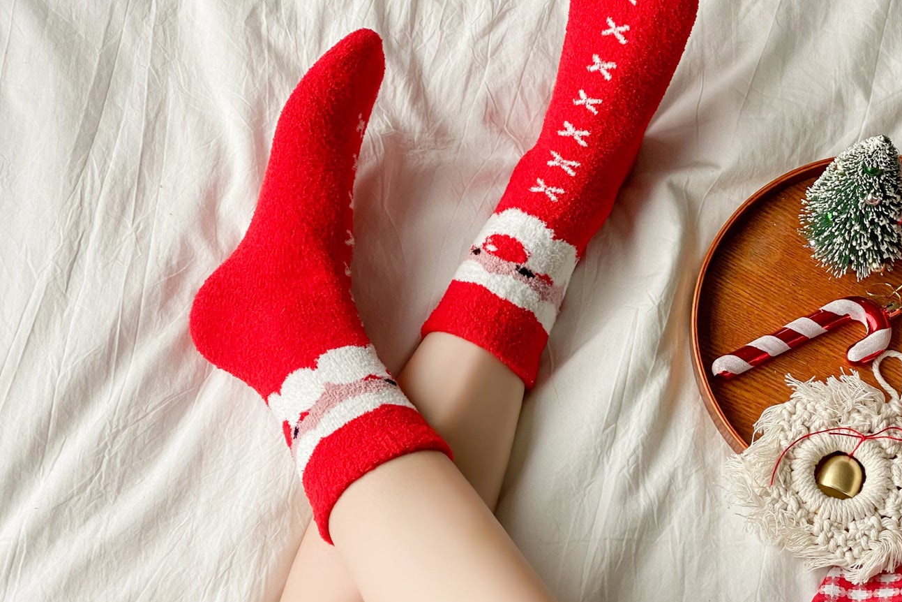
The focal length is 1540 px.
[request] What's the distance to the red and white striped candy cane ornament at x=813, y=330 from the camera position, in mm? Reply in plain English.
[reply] Measured from the camera, the red and white striped candy cane ornament at x=813, y=330 is 991 millimeters away.
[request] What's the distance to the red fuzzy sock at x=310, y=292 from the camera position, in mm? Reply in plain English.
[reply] Measured from the camera, the red fuzzy sock at x=310, y=292 is 988 millimeters away.
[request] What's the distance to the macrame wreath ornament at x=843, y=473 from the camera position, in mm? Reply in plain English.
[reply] Measured from the camera, the macrame wreath ornament at x=843, y=473 is 958 millimeters away.
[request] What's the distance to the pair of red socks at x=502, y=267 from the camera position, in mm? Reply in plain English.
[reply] Measured from the camera, the pair of red socks at x=502, y=267 is 1008 millimeters away.
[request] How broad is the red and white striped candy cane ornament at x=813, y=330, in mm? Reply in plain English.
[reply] The span of the red and white striped candy cane ornament at x=813, y=330 from edge to edge is 44 millimeters.
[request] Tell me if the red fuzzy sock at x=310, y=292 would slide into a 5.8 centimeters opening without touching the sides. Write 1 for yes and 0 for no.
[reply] 0
